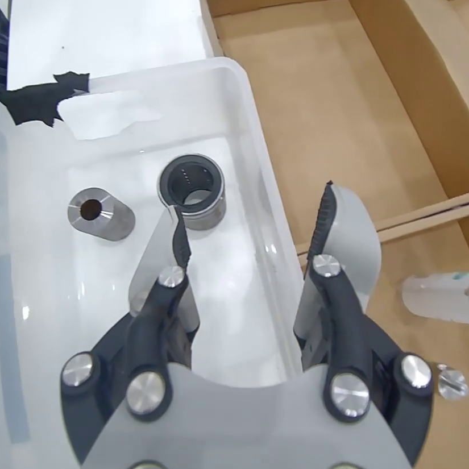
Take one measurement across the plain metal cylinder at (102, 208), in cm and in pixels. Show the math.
True size ≈ 3.6 cm
Edges: (94, 235), (108, 193)
Size in pixels = √((108 − 94)² + (235 − 193)²) = 44 px
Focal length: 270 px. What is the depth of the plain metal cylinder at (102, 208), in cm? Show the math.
Depth = focal length × true size / size in pixels = 270 × 3.6 / 44 = 22.1 cm
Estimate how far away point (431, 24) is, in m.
0.288
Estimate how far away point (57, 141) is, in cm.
23.9
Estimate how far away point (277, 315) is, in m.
0.253
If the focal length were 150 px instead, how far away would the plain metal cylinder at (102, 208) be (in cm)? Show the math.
Depth = focal length × true size / size in pixels = 150 × 3.6 / 44 = 12.3 cm
